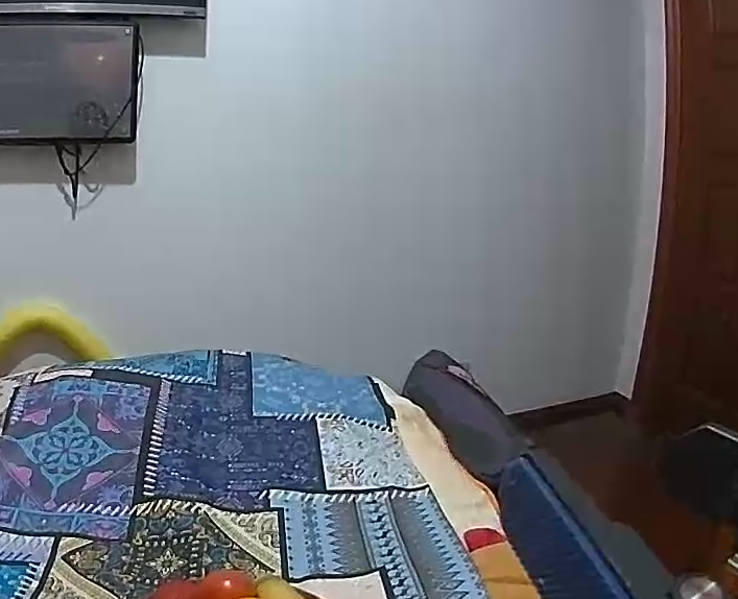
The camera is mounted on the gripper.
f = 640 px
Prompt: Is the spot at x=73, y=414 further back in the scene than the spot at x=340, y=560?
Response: yes

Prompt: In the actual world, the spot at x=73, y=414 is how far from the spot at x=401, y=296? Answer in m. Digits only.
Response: 1.30

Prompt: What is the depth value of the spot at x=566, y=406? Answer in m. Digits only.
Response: 2.43

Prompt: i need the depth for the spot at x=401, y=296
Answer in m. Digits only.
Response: 1.94

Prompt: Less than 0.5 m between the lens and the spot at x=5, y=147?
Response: no

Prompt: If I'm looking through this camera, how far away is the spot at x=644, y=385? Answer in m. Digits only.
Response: 2.39

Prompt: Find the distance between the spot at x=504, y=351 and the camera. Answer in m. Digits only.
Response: 2.19

